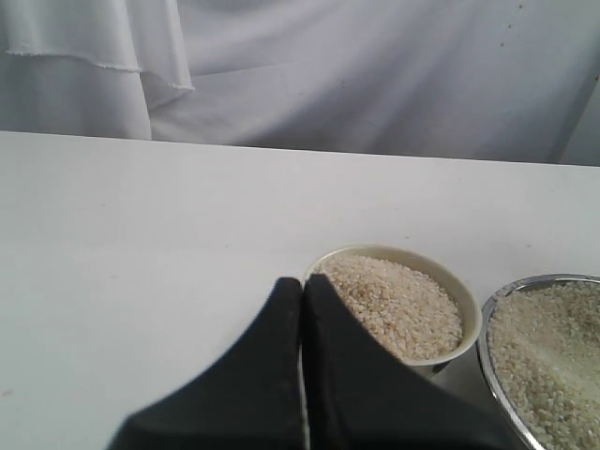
Prompt: how far past the spot at 90,312 is the spot at 579,241, depth-wise
A. 13.2 centimetres
B. 27.5 centimetres
C. 6.4 centimetres
Response: A. 13.2 centimetres

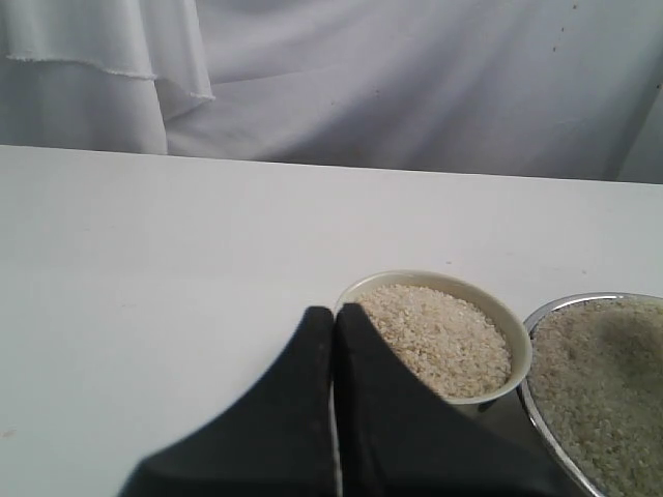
Prompt: how far past the spot at 280,390 is the spot at 134,154, depth-wise
A. 28.6 centimetres
B. 59.1 centimetres
Response: B. 59.1 centimetres

